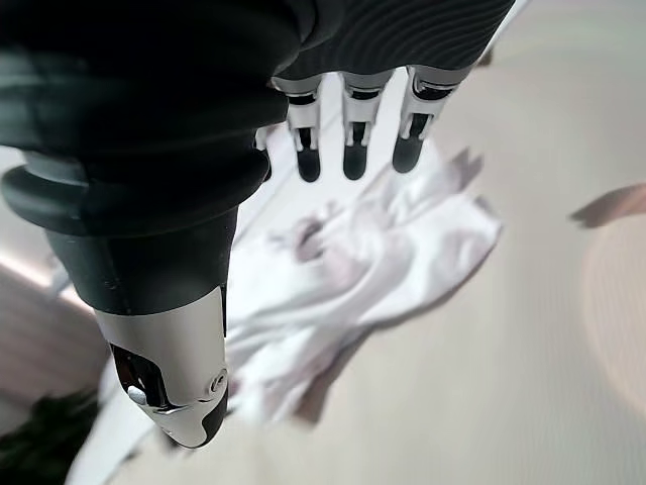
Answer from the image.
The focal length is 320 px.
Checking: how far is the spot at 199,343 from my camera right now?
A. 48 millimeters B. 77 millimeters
B

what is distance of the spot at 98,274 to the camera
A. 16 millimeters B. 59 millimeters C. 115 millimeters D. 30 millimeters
B

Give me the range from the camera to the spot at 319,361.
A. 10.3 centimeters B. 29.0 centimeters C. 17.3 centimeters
B

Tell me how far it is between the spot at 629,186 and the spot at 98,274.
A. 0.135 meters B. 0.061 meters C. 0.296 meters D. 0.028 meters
C

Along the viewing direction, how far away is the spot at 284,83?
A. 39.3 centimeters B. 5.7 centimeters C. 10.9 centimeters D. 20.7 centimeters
C

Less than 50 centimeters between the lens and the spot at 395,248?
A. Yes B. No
A

